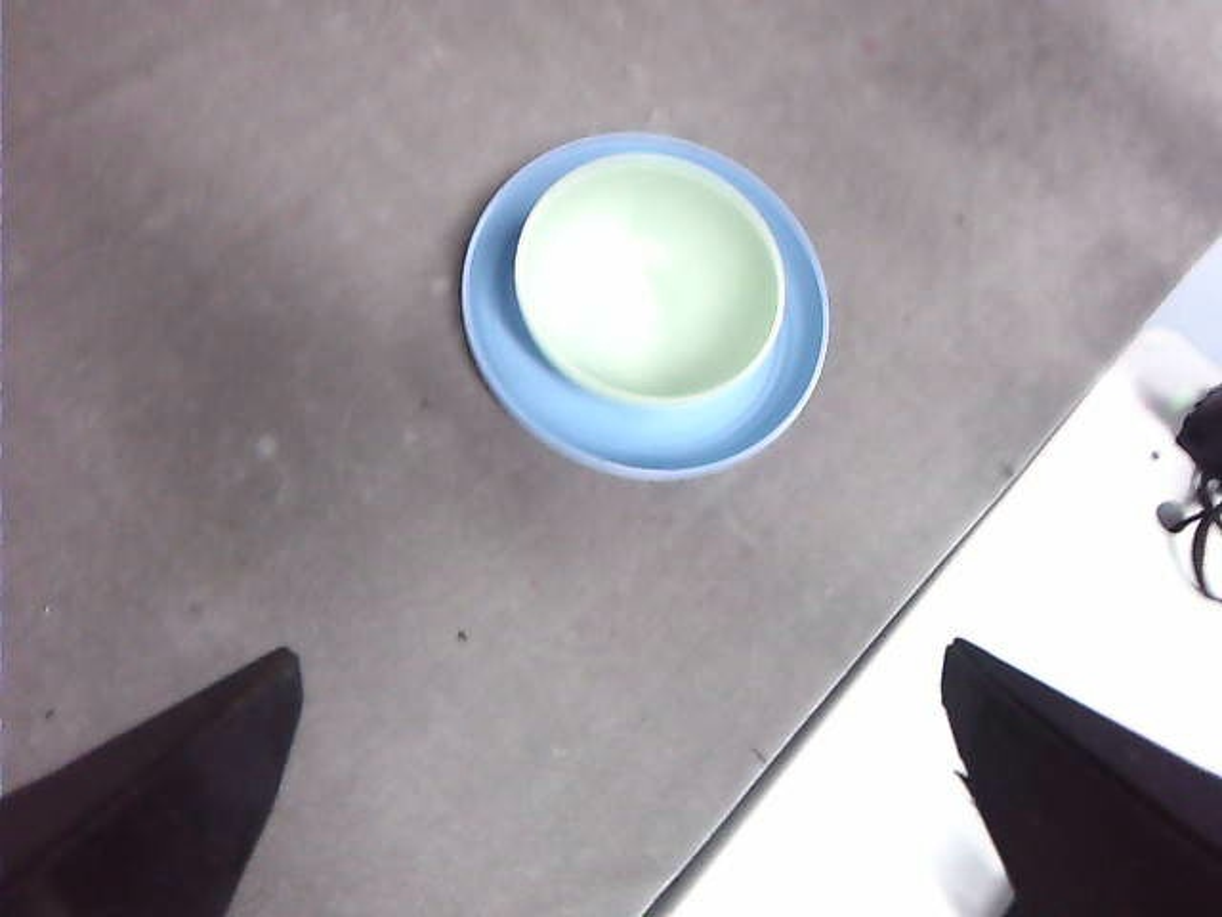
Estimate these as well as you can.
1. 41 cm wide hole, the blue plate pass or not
Yes
